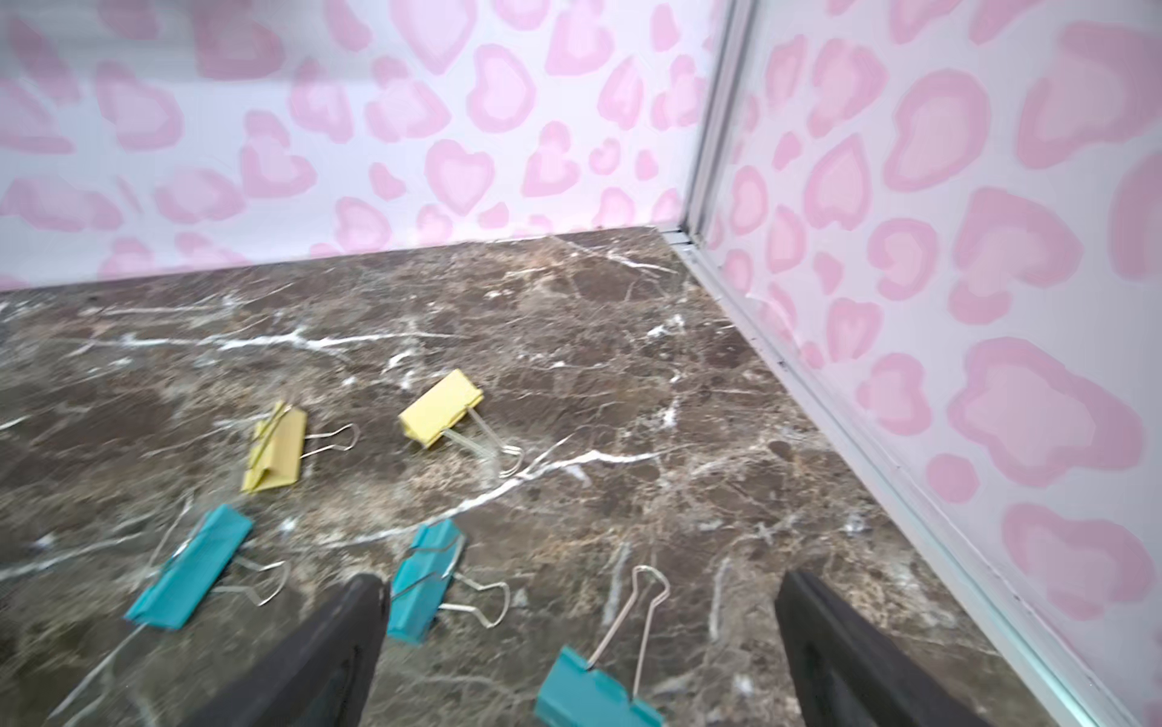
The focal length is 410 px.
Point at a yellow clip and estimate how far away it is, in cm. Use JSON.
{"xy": [442, 407], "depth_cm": 27.7}
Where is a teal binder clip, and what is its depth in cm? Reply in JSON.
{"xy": [583, 698], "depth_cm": 17.4}
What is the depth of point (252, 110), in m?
0.37
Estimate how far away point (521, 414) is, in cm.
29.5
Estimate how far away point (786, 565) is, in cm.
22.9
